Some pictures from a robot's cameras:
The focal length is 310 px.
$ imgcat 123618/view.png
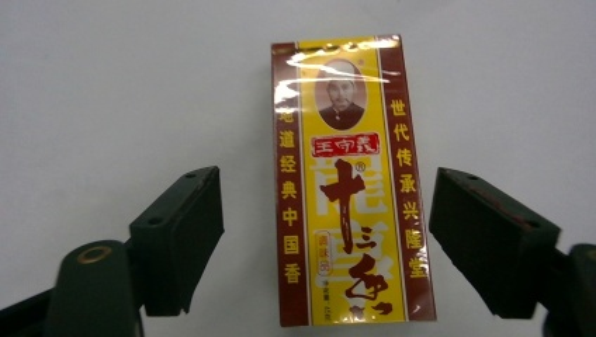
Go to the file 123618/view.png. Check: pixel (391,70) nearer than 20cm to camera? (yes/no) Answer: yes
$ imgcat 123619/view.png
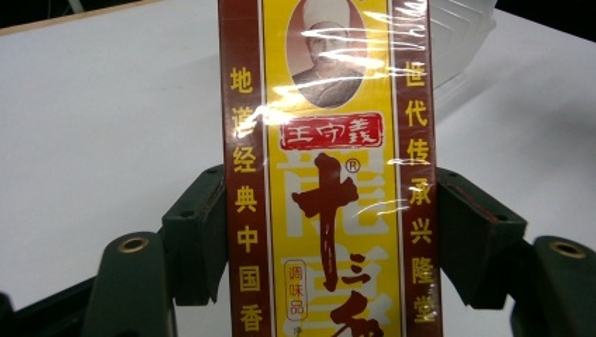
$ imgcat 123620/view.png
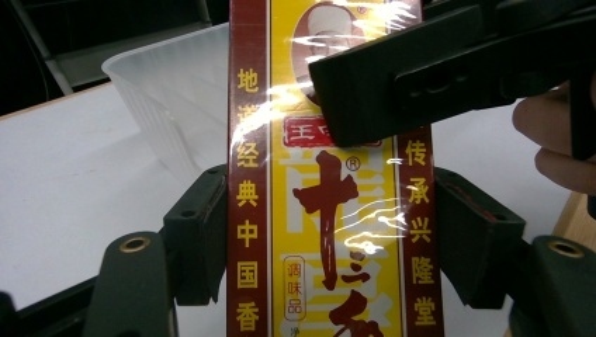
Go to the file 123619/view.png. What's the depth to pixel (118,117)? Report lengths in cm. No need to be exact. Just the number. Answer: 25
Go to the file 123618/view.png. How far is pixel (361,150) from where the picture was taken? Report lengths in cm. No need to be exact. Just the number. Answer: 12
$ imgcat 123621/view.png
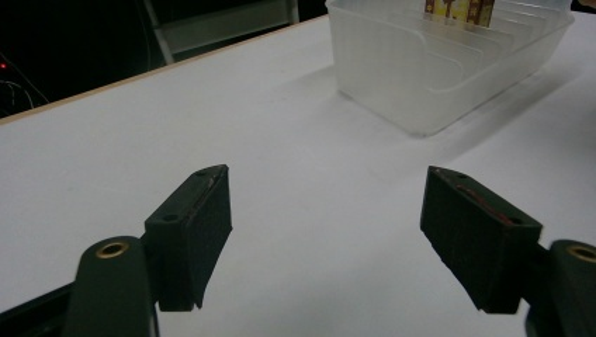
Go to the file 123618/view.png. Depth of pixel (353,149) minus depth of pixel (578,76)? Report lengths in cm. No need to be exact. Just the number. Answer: -4
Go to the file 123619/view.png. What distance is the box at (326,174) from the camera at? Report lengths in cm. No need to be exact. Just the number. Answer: 8
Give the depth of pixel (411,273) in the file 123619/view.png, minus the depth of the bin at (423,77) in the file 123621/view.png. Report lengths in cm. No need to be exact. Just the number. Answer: -15
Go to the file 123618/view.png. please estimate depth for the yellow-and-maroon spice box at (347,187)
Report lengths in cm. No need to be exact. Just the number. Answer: 12
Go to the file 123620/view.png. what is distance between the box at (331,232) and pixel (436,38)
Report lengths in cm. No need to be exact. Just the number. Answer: 5
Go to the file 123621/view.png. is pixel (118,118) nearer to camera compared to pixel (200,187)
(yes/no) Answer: no
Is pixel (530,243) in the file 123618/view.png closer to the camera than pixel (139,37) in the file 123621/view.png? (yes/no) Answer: yes
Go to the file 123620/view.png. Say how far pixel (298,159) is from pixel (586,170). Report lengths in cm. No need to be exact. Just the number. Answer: 11
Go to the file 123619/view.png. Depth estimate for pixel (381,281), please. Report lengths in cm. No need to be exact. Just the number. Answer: 8
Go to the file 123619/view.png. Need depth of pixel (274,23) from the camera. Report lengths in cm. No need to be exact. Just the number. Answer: 8
